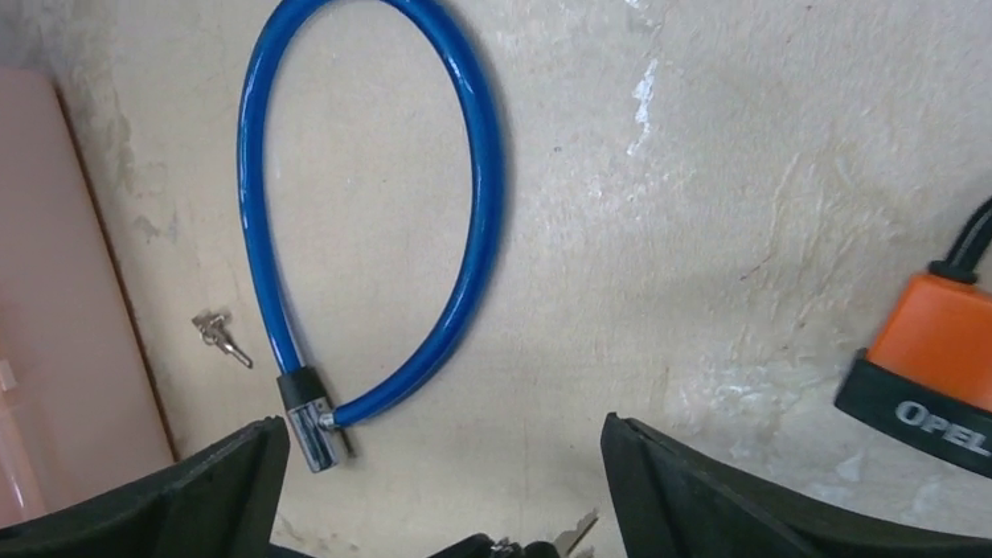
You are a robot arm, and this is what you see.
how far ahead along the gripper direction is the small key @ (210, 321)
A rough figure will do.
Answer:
The small key @ (210, 321): 19 centimetres.
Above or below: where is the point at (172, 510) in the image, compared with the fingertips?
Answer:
In the image, the point at (172, 510) is below the fingertips.
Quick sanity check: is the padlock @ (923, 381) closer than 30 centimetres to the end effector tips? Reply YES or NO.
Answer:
YES
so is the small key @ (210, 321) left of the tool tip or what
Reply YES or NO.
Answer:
YES
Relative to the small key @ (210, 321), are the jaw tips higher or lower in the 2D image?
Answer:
The jaw tips are lower in the 2D image.
